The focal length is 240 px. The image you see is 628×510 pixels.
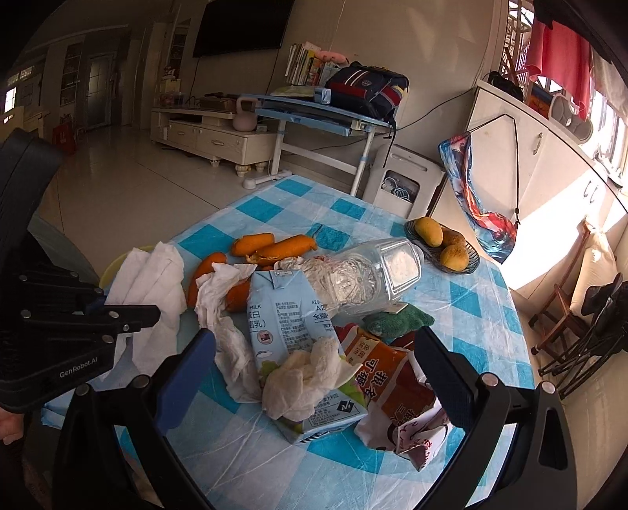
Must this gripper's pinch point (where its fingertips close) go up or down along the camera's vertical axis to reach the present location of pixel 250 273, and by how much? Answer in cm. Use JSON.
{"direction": "up", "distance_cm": 2.7}

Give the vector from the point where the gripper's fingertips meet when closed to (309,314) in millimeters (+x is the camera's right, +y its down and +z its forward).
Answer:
(-5, 1, 47)

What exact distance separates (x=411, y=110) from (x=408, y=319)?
140.0 cm

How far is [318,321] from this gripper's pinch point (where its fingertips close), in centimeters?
4.3

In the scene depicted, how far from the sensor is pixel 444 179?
1.04 meters

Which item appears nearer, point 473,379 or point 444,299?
point 473,379

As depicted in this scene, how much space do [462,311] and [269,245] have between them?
0.850 ft

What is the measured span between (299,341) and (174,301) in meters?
0.10

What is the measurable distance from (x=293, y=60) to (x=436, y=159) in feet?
3.46

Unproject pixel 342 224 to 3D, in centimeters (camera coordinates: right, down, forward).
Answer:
(4.4, -6.1, 37.0)

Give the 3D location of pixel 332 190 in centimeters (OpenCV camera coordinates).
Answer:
(3.6, -14.4, 46.4)

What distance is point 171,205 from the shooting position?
108.4 centimetres

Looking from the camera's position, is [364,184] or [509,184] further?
[364,184]

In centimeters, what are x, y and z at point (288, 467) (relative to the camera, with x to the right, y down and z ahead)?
(-1.6, 13.0, 11.2)

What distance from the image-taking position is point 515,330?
0.25 metres

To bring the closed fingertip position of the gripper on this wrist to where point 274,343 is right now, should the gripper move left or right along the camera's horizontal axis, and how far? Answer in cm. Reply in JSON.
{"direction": "left", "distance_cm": 2.7}

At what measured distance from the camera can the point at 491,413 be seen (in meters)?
0.04

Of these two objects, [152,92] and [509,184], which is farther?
[152,92]

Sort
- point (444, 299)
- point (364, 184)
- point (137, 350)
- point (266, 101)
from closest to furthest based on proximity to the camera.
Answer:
1. point (137, 350)
2. point (444, 299)
3. point (266, 101)
4. point (364, 184)

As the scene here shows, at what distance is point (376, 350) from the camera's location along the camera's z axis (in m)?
0.16

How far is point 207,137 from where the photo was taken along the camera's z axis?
1.48 metres

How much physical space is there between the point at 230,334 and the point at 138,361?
79mm

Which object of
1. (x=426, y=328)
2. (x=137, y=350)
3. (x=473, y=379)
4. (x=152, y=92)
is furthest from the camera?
(x=152, y=92)

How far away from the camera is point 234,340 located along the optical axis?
5.72 inches

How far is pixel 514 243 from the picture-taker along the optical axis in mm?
888

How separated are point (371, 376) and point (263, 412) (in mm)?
79

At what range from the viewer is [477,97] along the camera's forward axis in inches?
28.55
